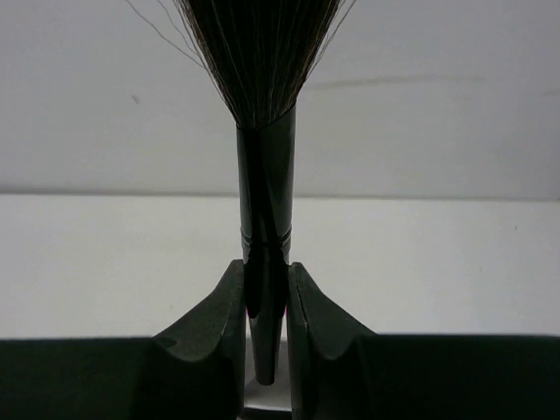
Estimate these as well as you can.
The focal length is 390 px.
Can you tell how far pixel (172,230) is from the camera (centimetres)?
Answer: The estimated depth of pixel (172,230) from the camera is 42.5 centimetres.
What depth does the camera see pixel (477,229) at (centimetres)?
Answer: Pixel (477,229) is at a depth of 38.7 centimetres.
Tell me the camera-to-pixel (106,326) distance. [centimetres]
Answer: The range from the camera to pixel (106,326) is 35.7 centimetres.
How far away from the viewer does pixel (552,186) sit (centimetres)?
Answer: From where the picture was taken, pixel (552,186) is about 38.3 centimetres away.
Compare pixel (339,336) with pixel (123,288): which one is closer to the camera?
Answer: Pixel (339,336) and pixel (123,288) differ in depth, and the closer of them is pixel (339,336).
